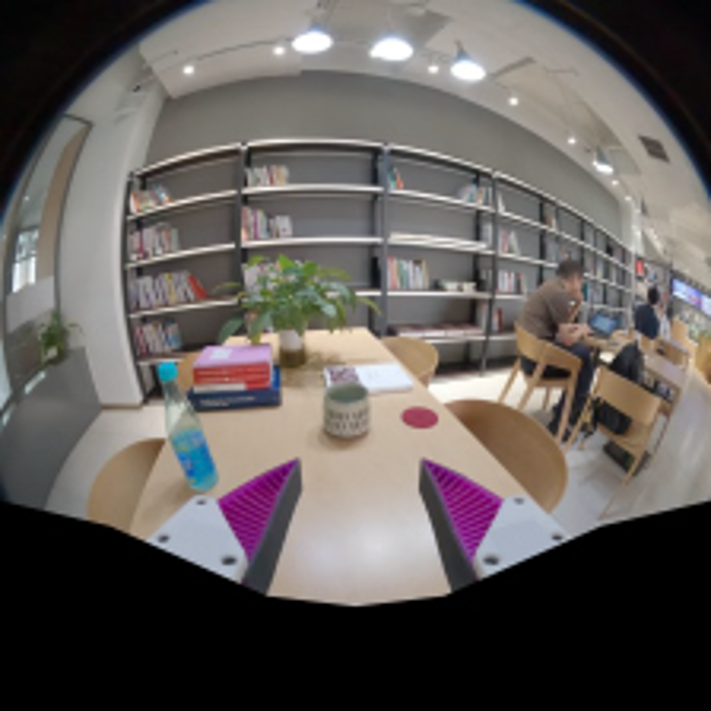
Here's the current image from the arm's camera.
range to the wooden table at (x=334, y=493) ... 41.8 cm
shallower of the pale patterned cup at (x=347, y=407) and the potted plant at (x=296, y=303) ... the pale patterned cup
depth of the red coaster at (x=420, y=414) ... 64.5 cm
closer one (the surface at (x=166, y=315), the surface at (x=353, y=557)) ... the surface at (x=353, y=557)
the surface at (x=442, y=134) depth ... 197.8 cm
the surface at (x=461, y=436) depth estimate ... 55.9 cm
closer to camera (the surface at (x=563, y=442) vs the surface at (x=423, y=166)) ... the surface at (x=563, y=442)
